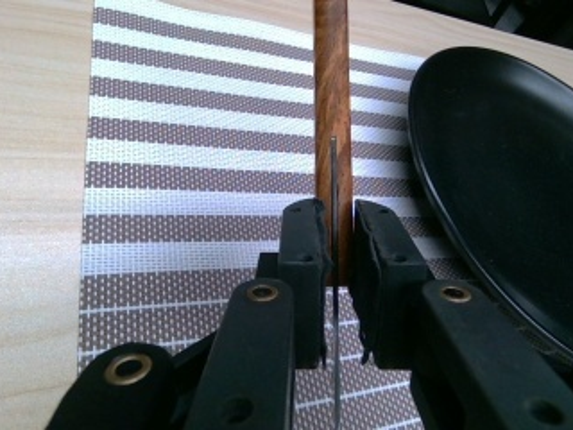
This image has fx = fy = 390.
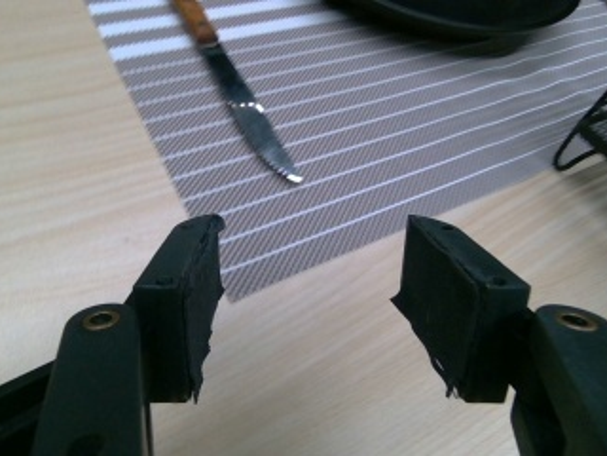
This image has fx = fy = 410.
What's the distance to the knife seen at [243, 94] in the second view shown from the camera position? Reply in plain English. The knife seen at [243, 94] in the second view shown has a depth from the camera of 21.4 centimetres.
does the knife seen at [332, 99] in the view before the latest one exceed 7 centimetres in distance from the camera Yes
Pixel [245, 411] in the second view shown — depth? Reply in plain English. Pixel [245, 411] in the second view shown is at a depth of 13.6 centimetres.
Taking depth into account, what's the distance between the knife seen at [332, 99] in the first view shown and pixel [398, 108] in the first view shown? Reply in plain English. As the crow flies, the knife seen at [332, 99] in the first view shown to pixel [398, 108] in the first view shown is 13.7 centimetres.
